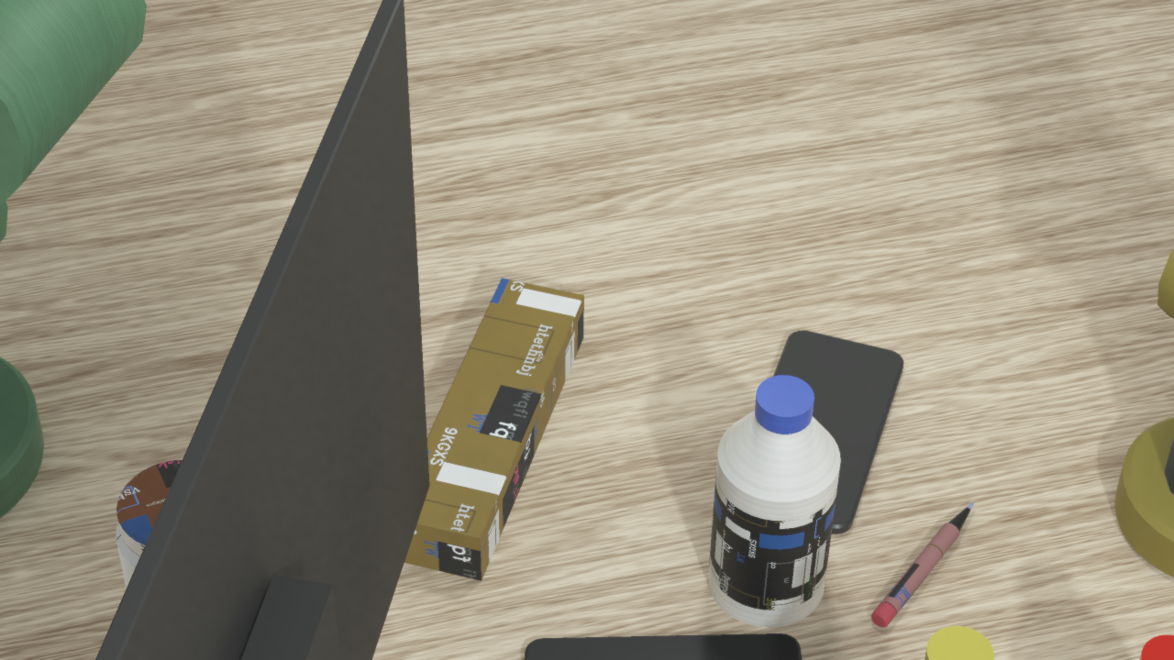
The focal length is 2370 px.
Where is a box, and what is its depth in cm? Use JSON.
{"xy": [494, 423], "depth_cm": 135.5}
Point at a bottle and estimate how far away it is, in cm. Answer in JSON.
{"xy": [773, 508], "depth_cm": 123.1}
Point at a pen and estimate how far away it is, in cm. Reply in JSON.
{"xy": [919, 569], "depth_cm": 131.7}
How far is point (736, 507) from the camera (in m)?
1.245
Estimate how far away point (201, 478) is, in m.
0.846
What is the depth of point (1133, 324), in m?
1.474
